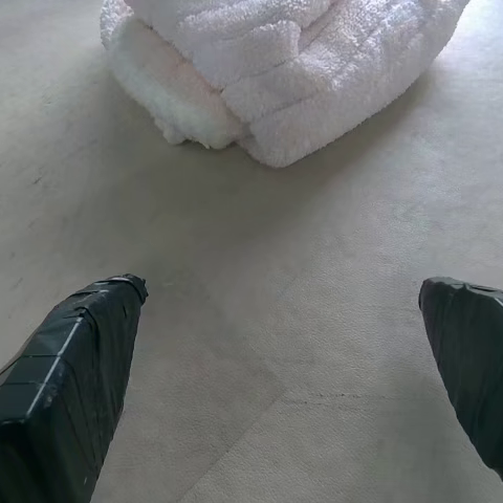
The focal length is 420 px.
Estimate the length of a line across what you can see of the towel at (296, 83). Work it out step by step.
Physical span ≈ 10.5 cm
Endpoints: (123, 83), (411, 83)
Span in the image = 411 - 123 = 288 px
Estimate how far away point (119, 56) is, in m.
0.147
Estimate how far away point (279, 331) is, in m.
0.108
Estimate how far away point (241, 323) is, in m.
0.109
